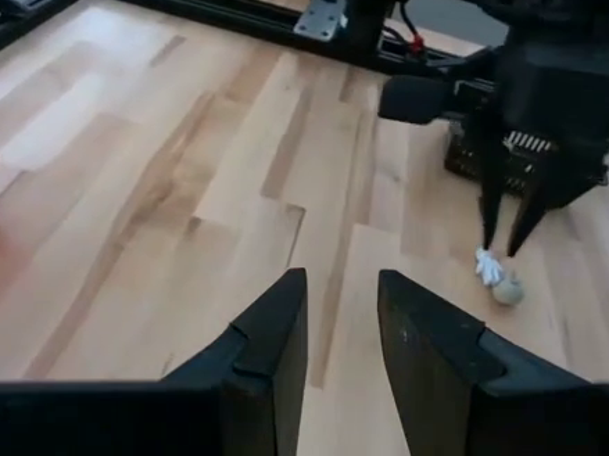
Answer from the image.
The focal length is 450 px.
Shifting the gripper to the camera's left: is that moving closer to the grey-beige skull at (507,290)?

no

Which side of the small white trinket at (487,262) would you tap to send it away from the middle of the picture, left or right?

left

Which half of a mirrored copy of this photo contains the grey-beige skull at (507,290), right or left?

left

